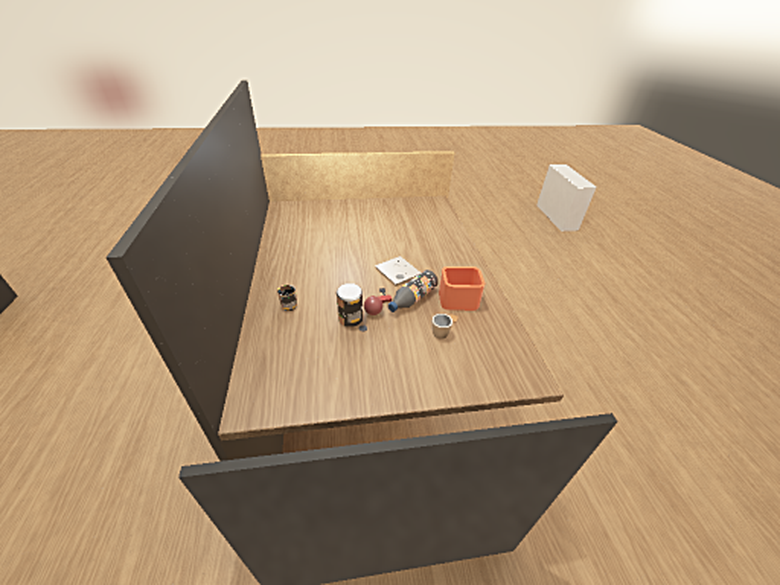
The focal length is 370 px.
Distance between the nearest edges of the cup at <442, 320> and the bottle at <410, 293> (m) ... 0.10 m
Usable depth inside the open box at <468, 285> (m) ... 0.09 m
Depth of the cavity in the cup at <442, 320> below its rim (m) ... 0.05 m
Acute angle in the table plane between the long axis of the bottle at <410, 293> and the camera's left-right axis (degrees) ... 49 deg
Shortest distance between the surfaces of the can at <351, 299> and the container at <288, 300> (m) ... 0.14 m
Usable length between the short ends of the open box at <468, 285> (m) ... 0.10 m
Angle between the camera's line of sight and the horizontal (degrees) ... 40 deg
